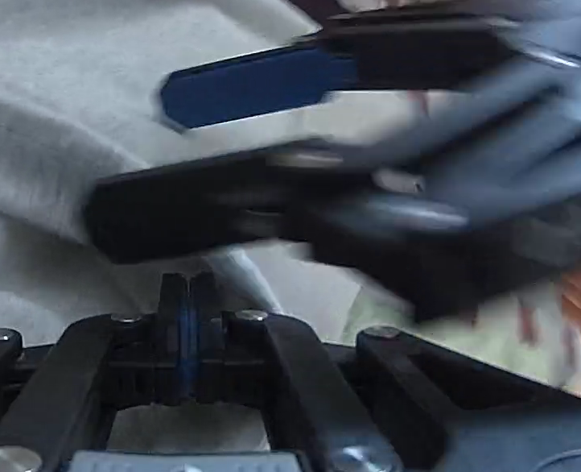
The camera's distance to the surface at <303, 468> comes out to 0.07 metres.
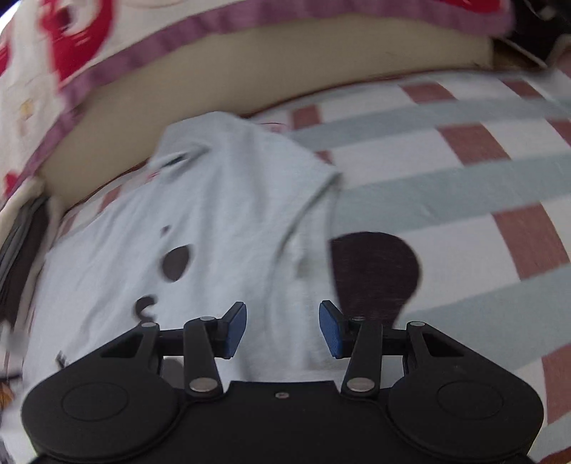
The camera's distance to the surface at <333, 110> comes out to 0.34 metres.
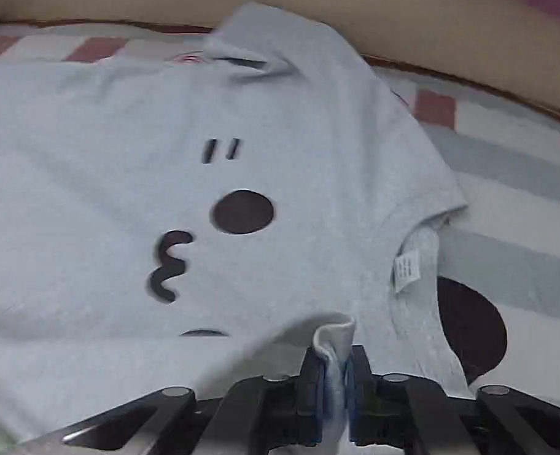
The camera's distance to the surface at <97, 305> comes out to 0.30 metres.
